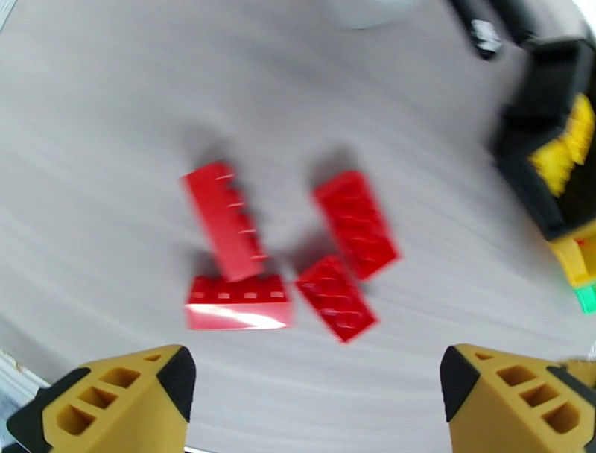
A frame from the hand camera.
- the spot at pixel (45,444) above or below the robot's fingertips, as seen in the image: below
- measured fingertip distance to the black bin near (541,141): 20cm
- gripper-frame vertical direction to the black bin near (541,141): up
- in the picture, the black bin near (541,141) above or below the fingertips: above
